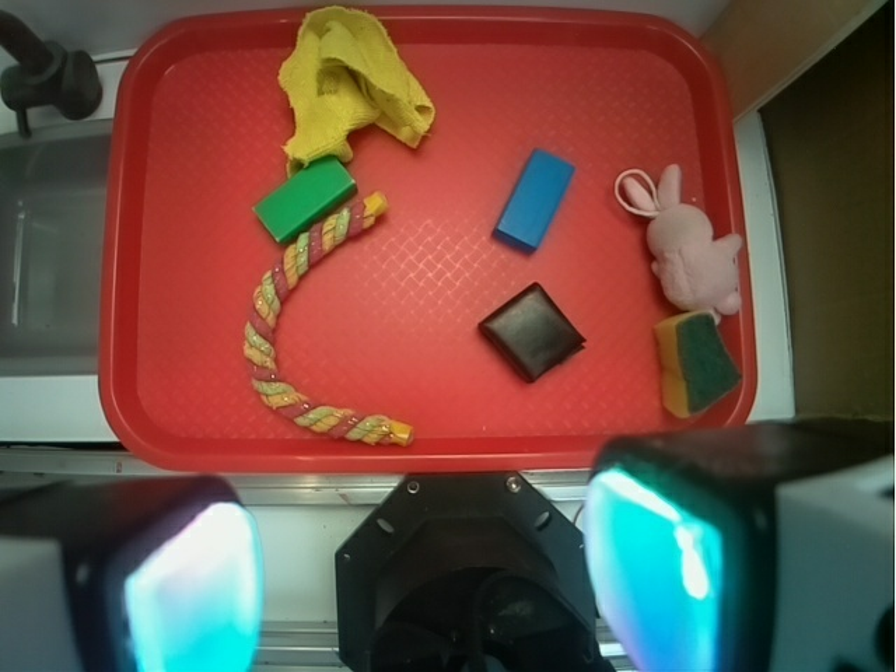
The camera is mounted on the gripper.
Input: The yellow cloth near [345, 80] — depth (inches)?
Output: 10.7 inches
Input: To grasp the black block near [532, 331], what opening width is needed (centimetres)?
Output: 4.4 centimetres
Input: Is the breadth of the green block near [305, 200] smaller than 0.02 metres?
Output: No
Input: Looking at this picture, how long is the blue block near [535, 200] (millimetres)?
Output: 62 millimetres
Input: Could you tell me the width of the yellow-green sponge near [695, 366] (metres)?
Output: 0.040 metres
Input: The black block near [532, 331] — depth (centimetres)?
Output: 27.4 centimetres
